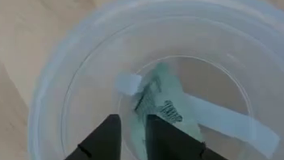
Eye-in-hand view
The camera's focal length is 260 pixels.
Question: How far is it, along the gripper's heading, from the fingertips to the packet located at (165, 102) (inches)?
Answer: 0.5 inches

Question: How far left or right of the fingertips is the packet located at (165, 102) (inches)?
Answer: 0.6 inches right

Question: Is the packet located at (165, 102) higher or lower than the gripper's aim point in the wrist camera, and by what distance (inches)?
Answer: 0.2 inches up

